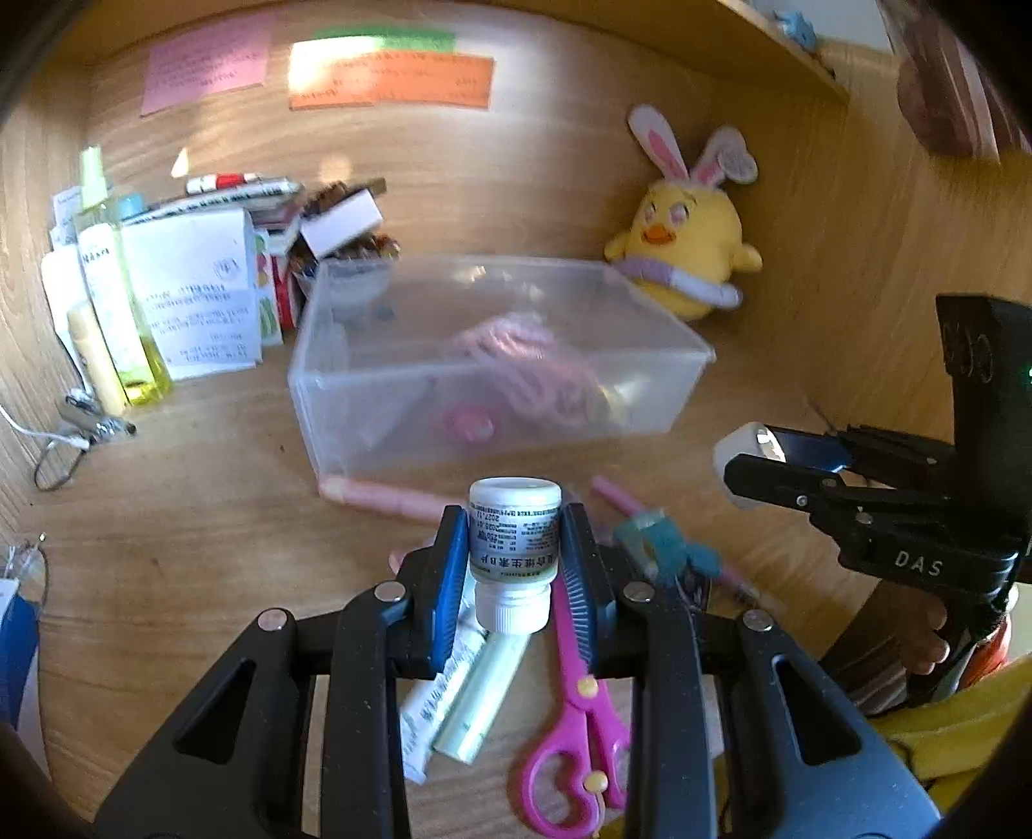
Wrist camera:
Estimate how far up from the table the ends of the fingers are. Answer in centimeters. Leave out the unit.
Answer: 6.9
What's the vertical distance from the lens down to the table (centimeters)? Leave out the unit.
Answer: 17.9
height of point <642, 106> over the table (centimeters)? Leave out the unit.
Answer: 25.6
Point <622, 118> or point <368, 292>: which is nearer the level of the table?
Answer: point <368, 292>
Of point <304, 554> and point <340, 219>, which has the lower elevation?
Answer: point <304, 554>
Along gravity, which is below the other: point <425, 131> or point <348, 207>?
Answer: point <348, 207>
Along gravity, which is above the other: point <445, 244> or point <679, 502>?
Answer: point <445, 244>
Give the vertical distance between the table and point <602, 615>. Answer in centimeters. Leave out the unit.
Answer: 10.7
